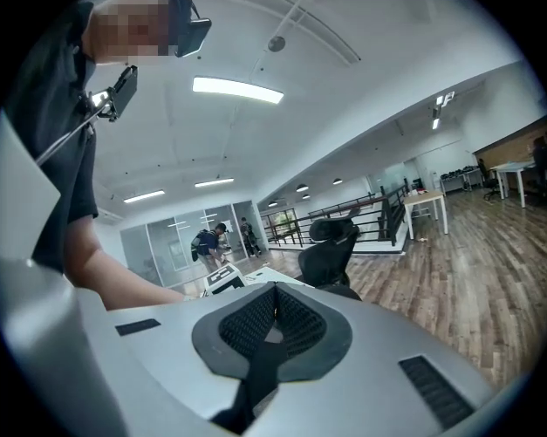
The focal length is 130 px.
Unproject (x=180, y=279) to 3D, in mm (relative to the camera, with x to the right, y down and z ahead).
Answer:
(-3268, 2142, 3848)

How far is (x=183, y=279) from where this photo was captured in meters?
3.908

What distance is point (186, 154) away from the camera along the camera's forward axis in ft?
10.400

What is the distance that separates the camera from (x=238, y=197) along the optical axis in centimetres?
534.1

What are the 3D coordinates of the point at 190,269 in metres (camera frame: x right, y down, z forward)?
(-2.935, 1.796, 4.091)

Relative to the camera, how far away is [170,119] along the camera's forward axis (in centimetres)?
188.7

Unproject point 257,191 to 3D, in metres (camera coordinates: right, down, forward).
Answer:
(-0.679, -1.169, 5.607)

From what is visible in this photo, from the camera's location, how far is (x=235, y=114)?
2.463 m

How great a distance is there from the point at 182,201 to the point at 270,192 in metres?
3.269

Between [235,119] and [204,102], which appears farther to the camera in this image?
[235,119]

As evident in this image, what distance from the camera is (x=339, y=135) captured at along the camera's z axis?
6.988 ft

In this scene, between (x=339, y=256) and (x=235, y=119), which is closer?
(x=339, y=256)

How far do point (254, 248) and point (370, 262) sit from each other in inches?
162.71

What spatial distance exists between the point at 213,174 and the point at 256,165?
177.3 centimetres

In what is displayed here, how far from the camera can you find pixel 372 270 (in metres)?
1.626

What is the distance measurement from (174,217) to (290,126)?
4.743 meters

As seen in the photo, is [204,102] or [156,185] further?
[156,185]

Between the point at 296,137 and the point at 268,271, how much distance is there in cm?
334.0

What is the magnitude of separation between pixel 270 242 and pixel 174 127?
16.776 feet

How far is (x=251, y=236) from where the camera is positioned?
206.22 inches

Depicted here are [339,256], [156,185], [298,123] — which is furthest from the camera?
[156,185]

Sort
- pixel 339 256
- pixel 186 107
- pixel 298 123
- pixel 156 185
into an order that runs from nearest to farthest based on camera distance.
pixel 339 256
pixel 186 107
pixel 298 123
pixel 156 185

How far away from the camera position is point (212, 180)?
3.837 metres
